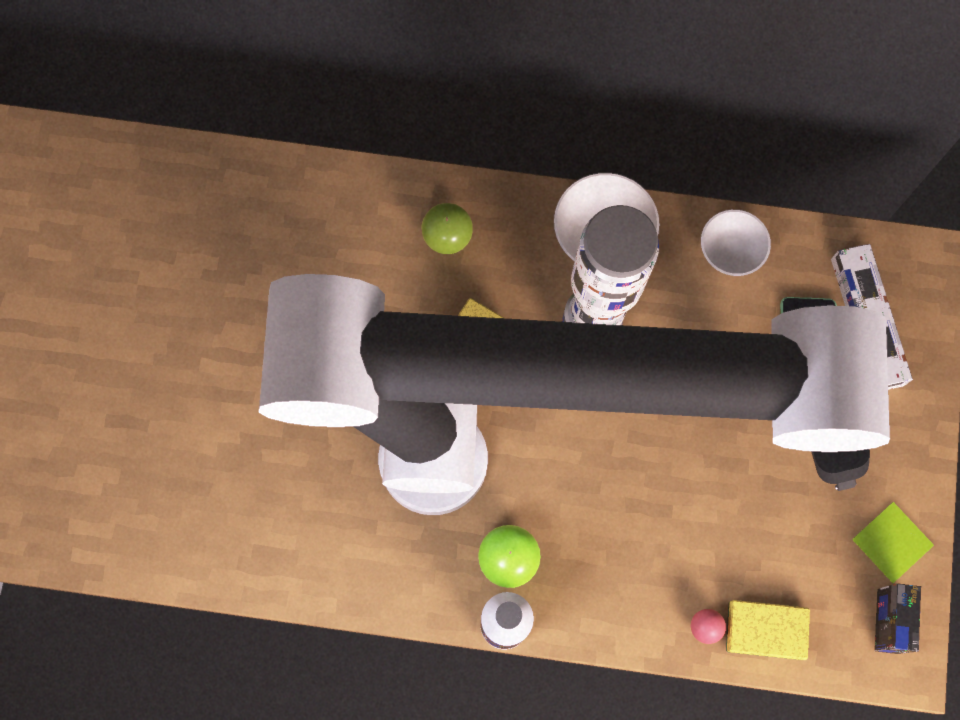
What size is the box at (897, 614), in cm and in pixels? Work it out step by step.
True span ~ 8.1 cm
Edges: (896, 653), (899, 584)
Apparent span = sqrt((899 - 896)**2 + (653 - 584)**2) = 69 px
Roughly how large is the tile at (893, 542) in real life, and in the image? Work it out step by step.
True span ~ 7.3 cm
Edges: (873, 521), (913, 564)
Apparent span = sqrt((913 - 873)**2 + (564 - 521)**2) = 59 px
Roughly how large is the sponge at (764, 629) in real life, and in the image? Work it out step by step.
True span ~ 10.1 cm
Edges: (727, 625), (808, 634)
Apparent span = sqrt((808 - 727)**2 + (634 - 625)**2) = 81 px
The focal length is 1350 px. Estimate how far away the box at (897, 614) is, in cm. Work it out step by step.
Depth = focal length * true span / apparent span = 1350 * 8.1 / 69 = 158.5 cm
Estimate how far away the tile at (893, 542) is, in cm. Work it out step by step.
Depth = focal length * true span / apparent span = 1350 * 7.3 / 59 = 167.0 cm
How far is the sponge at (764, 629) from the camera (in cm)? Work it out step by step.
Depth = focal length * true span / apparent span = 1350 * 10.1 / 81 = 168.3 cm
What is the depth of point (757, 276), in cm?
181.0
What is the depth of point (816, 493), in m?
1.738
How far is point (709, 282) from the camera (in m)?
1.807
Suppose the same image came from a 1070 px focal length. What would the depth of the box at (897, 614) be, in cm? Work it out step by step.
Depth = focal length * true span / apparent span = 1070 * 8.1 / 69 = 125.6 cm
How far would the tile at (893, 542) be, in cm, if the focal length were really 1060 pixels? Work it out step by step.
Depth = focal length * true span / apparent span = 1060 * 7.3 / 59 = 131.2 cm
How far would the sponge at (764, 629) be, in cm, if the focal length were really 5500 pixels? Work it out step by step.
Depth = focal length * true span / apparent span = 5500 * 10.1 / 81 = 685.8 cm
